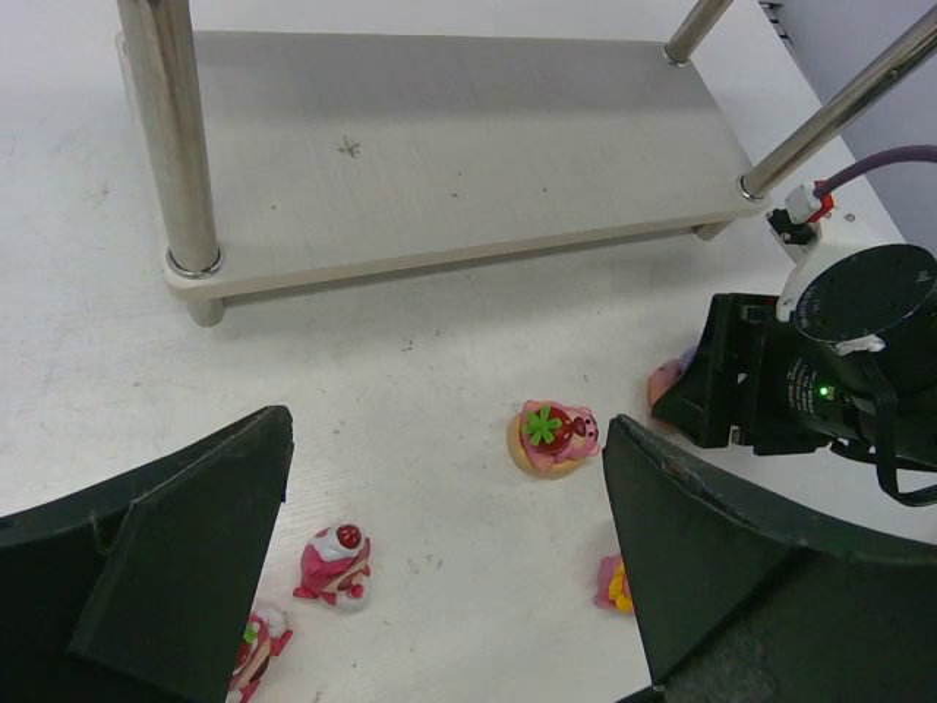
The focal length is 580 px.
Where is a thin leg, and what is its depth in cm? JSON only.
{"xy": [157, 25], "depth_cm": 18.8}
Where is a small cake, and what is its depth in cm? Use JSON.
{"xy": [551, 435], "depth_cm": 36.7}
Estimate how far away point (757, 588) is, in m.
0.07
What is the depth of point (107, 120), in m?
0.41
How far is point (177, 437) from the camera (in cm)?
34.8
